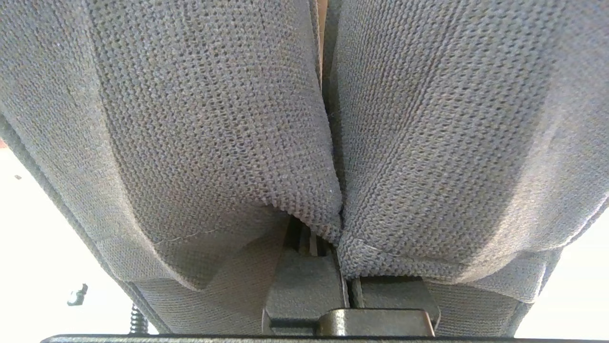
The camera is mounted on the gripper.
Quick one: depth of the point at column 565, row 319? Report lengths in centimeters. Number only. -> 62.4
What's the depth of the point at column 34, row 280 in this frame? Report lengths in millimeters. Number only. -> 725
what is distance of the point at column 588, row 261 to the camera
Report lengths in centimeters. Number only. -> 68.2
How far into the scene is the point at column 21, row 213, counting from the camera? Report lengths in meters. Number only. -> 0.826
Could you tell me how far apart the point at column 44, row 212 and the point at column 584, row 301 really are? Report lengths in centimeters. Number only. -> 131.5
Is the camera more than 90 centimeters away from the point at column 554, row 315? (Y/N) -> N
